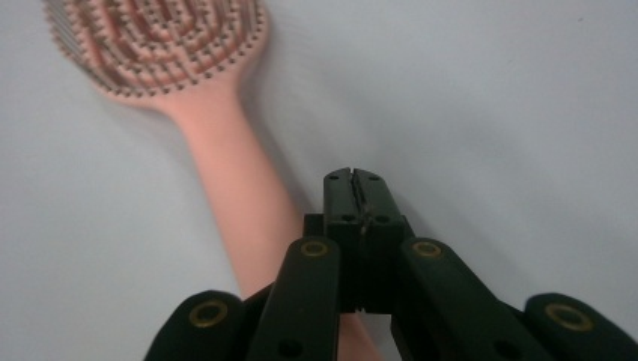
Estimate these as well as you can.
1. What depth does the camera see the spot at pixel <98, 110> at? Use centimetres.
12.3 centimetres.
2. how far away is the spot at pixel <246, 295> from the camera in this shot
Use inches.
3.4 inches.
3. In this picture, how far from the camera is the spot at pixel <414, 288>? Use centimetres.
6.4 centimetres.
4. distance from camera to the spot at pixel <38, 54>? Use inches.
5.0 inches.
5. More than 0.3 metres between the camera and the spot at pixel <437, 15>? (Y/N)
N.
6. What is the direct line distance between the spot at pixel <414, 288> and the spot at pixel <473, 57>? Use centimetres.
11.3 centimetres.
